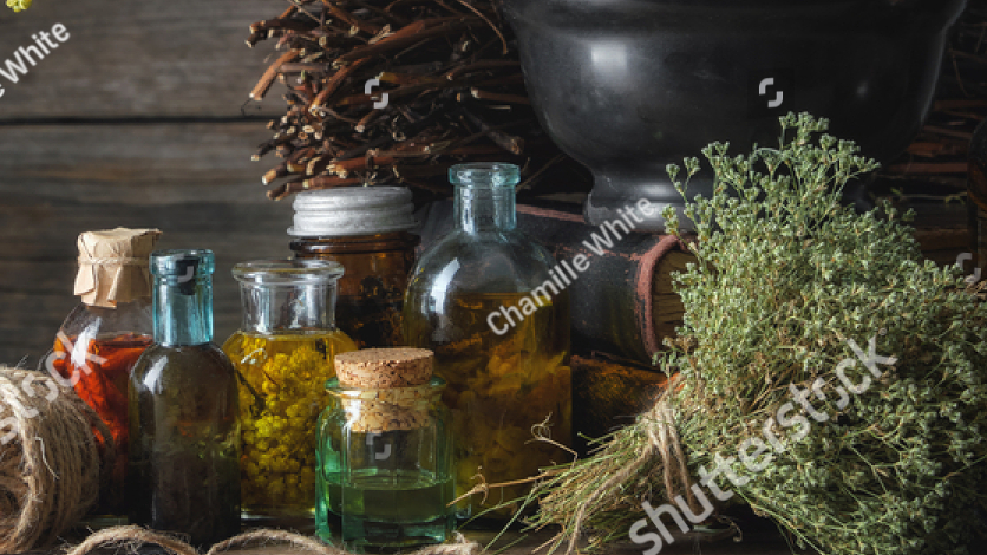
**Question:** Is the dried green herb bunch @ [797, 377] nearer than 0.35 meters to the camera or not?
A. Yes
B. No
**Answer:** B. No

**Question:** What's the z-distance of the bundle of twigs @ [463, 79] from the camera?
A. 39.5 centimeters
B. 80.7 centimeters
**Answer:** B. 80.7 centimeters

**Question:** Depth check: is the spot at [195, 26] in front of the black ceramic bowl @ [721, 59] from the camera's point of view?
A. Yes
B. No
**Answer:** B. No

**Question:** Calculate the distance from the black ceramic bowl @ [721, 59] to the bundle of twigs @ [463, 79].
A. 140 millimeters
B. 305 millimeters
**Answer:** A. 140 millimeters

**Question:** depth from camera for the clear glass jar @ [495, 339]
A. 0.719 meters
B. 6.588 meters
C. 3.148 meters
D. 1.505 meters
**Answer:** A. 0.719 meters

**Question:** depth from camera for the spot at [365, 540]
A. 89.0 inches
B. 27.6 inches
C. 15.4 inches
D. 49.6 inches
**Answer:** B. 27.6 inches

